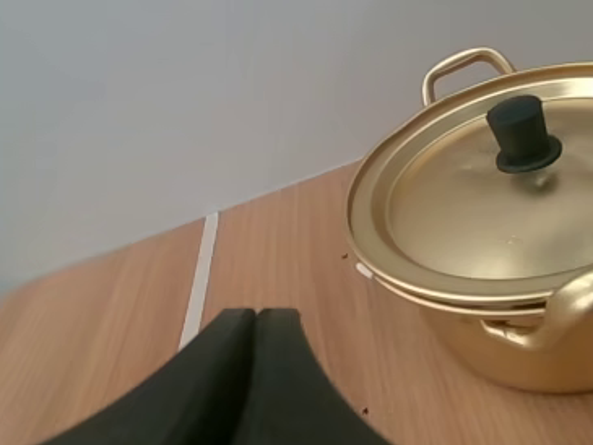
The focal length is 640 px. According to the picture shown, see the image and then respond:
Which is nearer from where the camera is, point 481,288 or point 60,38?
point 481,288

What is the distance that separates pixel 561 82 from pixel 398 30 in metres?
0.155

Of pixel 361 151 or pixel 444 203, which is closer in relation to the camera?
pixel 444 203

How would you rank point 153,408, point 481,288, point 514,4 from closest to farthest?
1. point 153,408
2. point 481,288
3. point 514,4

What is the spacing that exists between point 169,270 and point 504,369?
0.936 ft

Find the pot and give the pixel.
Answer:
[590,333]

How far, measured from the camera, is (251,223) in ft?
1.578

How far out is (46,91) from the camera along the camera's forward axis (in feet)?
1.508

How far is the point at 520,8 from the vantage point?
16.80 inches

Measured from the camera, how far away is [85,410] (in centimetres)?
38.4

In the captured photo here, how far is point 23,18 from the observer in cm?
42.8

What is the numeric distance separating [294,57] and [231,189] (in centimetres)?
12.2

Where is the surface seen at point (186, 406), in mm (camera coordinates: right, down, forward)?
(-14, 23, 81)

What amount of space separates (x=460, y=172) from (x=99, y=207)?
33.1 centimetres

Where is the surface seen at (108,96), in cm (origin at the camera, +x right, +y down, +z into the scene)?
(-13.7, -9.2, 46.2)

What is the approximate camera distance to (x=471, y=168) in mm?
278

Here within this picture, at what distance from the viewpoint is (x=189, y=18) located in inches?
16.93

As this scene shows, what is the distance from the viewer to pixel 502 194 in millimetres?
255
